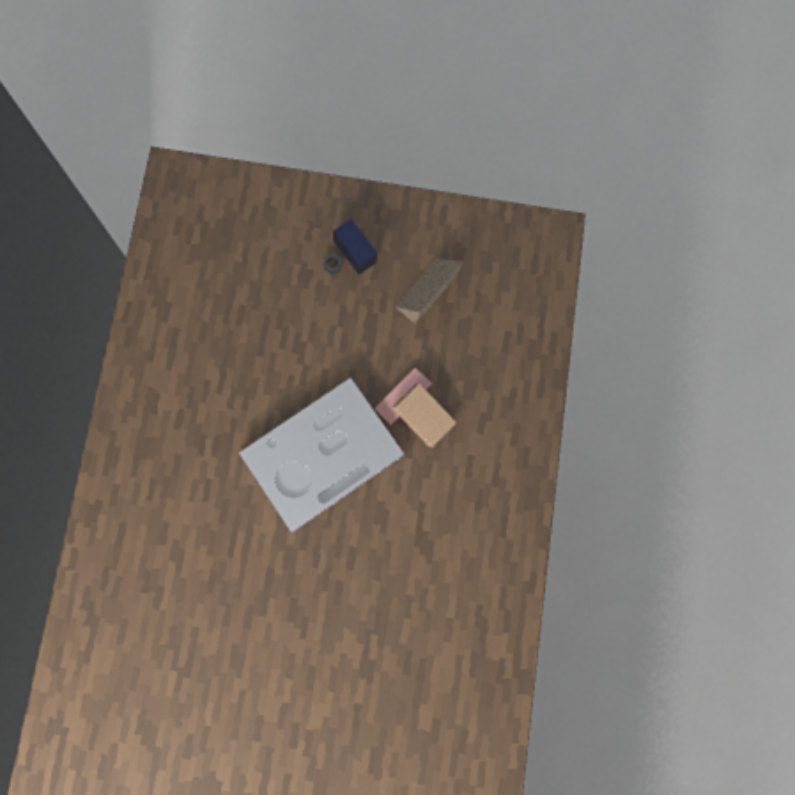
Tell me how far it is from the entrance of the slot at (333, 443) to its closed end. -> 0.007 m
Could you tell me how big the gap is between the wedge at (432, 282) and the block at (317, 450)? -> 0.124 m
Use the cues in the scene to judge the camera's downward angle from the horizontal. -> 79°
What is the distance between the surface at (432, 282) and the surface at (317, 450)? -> 0.283 m
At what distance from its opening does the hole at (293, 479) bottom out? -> 0.007 m
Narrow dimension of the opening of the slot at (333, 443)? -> 0.022 m
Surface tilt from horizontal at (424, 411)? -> 12°
